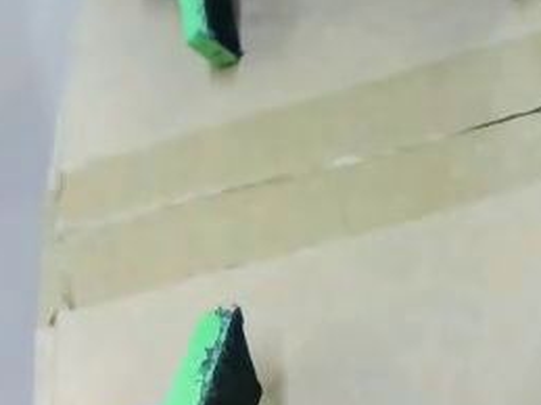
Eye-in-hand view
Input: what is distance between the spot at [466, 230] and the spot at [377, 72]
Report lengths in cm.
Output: 5.8cm
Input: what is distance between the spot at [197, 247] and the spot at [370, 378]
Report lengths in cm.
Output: 6.0cm
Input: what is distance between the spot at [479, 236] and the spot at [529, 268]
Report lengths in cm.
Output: 1.5cm
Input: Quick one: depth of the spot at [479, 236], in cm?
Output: 17.1cm
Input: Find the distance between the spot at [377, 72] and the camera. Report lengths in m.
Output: 0.209m
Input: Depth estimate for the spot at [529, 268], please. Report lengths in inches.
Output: 6.4in
